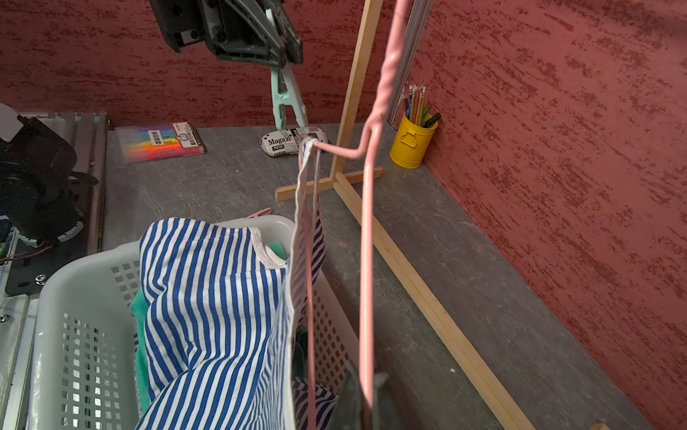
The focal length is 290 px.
the spot at [274, 233] observed depth (cm):
42
the spot at [590, 114] z-depth (cm):
46
the mint clothespin at [286, 99] range from camera (cm):
23
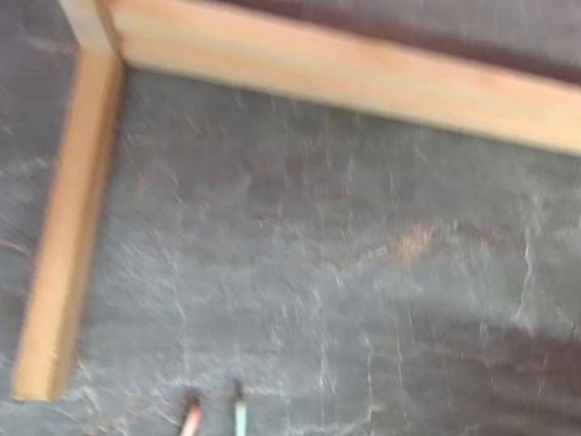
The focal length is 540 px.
the spot at [399, 271] observed depth (cm):
25
the spot at [168, 121] z-depth (cm):
25
the spot at [535, 292] range from camera (cm):
26
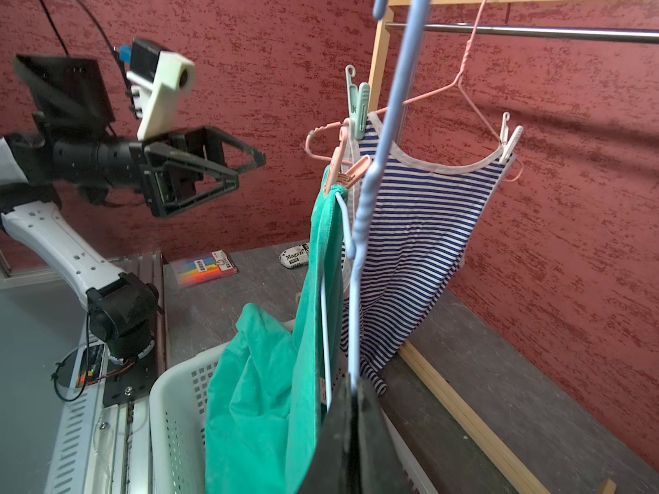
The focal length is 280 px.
the mint green clothespin at [357, 106] observed depth (cm):
32
the rainbow-coloured box at [204, 267] z-depth (cm):
75
the spot at [101, 430] range from camera (cm):
45
